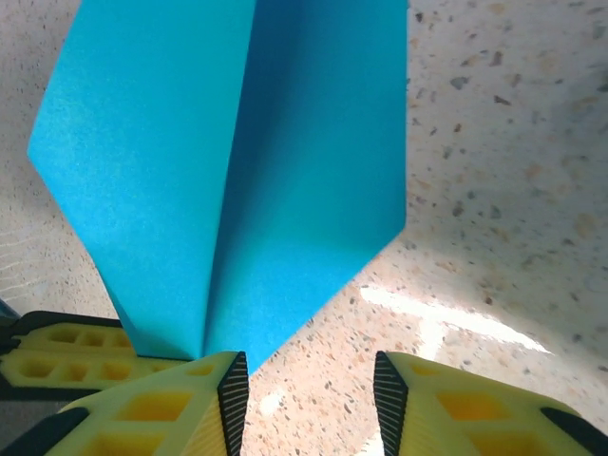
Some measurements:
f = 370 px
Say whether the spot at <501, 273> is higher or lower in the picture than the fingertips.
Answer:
Higher
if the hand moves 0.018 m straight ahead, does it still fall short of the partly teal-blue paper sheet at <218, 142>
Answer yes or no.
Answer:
Yes
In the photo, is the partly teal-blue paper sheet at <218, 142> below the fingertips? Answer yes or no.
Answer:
No
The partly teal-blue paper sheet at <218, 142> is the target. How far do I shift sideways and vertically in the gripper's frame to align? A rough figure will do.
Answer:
1 in left, 2 in up
